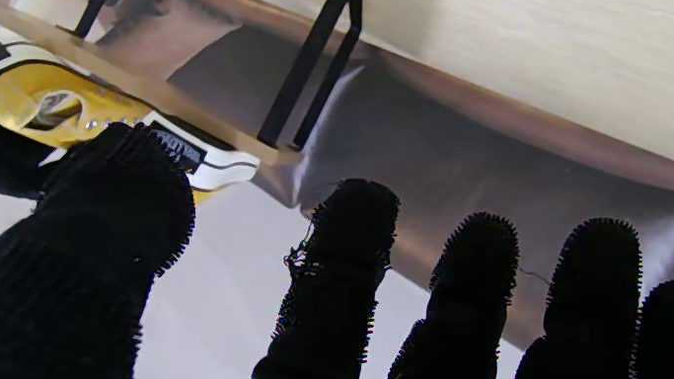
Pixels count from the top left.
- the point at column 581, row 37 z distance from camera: 13 in
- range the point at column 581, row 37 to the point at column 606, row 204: 9 in
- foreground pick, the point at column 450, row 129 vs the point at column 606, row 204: the point at column 606, row 204
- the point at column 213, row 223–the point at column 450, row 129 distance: 12 in
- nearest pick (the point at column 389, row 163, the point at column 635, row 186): the point at column 635, row 186
